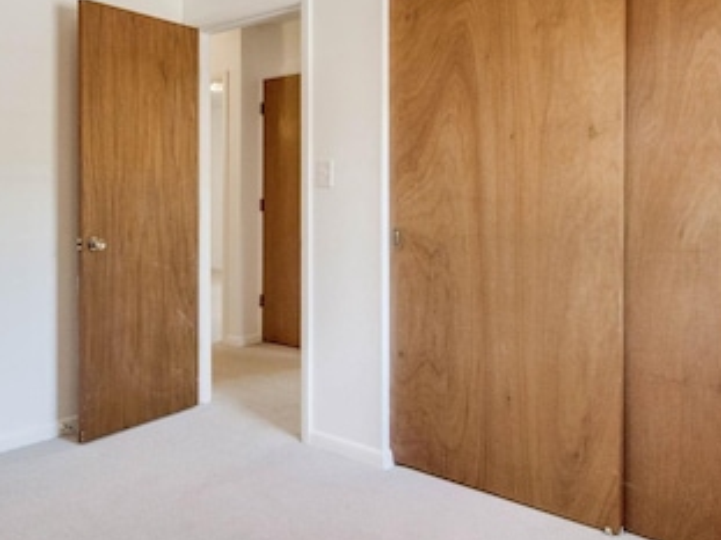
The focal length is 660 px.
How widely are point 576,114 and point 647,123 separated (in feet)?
0.75

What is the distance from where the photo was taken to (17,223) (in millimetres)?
2871

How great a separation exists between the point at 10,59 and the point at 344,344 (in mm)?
2018

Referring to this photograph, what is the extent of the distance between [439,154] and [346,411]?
4.00 feet

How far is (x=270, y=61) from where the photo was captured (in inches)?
200

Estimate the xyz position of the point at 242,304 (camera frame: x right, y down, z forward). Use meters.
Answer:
(-0.96, 0.26, 5.17)

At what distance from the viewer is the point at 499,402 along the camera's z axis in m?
2.67

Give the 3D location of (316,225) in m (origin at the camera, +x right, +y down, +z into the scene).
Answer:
(-0.22, -0.21, 3.05)

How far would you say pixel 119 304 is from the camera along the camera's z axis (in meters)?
3.13

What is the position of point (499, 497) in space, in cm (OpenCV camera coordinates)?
(50, 85, 270)

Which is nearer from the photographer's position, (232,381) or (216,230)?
(232,381)

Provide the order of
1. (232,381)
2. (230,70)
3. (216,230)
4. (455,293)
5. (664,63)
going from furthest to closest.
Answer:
(216,230) > (230,70) > (232,381) > (455,293) > (664,63)

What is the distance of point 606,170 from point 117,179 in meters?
2.15

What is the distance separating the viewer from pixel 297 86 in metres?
4.93

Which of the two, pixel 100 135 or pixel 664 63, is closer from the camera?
pixel 664 63

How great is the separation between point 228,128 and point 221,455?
297 cm

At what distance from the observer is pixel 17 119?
2.82 m

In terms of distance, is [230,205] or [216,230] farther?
[216,230]

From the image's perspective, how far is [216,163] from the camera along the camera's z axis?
24.0 ft

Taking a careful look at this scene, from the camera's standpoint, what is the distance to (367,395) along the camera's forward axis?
2.98 m

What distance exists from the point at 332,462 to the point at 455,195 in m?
1.28

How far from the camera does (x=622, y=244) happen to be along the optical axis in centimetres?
239

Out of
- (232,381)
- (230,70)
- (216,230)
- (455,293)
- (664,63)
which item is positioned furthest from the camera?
(216,230)
